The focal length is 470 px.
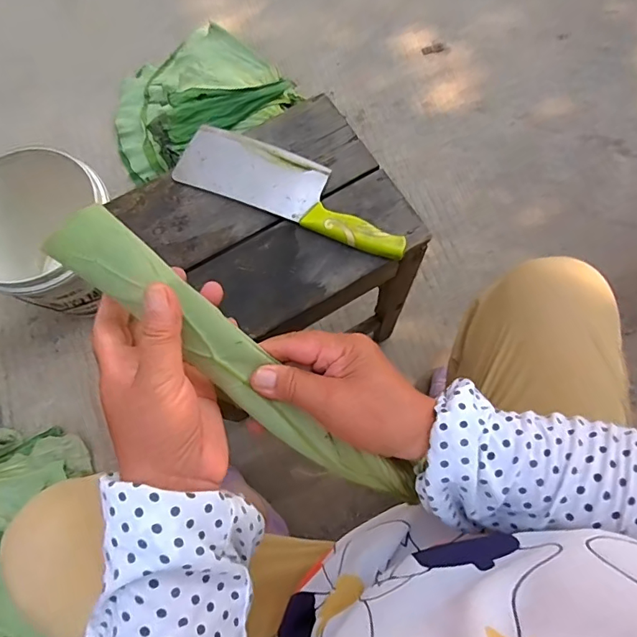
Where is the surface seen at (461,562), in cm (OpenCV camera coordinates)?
(9.5, 16.1, 31.1)

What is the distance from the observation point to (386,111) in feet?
4.06

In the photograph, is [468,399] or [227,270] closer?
[468,399]

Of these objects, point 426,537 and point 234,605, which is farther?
point 426,537

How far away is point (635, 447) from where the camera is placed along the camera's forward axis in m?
0.31

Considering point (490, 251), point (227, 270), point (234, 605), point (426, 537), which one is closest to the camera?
point (234, 605)

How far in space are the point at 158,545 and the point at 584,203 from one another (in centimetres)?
116.8

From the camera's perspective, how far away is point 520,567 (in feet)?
0.89

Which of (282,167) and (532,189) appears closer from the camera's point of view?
(282,167)

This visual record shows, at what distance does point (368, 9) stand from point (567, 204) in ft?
2.64

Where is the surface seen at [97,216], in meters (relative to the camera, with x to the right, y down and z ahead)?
(-0.131, -0.061, 0.279)

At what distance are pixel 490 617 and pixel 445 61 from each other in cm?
134.9

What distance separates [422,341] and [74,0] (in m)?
1.32

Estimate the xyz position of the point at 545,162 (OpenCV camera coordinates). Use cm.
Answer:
(53.2, -36.5, 110.1)

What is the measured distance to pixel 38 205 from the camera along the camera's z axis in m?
0.87

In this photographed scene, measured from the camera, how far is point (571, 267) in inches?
19.07

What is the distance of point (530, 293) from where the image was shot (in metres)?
0.49

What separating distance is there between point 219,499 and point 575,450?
9.09 inches

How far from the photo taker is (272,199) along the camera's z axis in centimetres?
55.5

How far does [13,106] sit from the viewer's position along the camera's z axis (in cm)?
115.6

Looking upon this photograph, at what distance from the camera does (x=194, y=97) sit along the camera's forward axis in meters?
1.03

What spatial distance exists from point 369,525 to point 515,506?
16.6 cm

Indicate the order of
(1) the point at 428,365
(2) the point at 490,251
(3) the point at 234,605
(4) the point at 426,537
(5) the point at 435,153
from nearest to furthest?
(3) the point at 234,605
(4) the point at 426,537
(1) the point at 428,365
(2) the point at 490,251
(5) the point at 435,153
